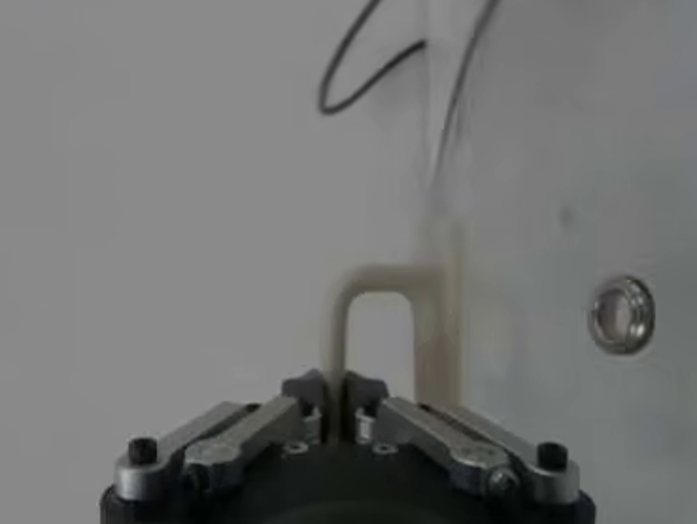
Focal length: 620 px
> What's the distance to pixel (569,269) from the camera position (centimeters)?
Approximately 36.2 cm.
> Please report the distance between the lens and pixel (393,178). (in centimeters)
The camera is 61.3 cm from pixel (393,178).
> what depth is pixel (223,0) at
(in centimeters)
Estimated at 59.0 cm.
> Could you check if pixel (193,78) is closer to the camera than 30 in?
yes
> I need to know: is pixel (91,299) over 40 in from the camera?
no
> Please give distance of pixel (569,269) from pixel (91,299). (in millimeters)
Approximately 417 mm.
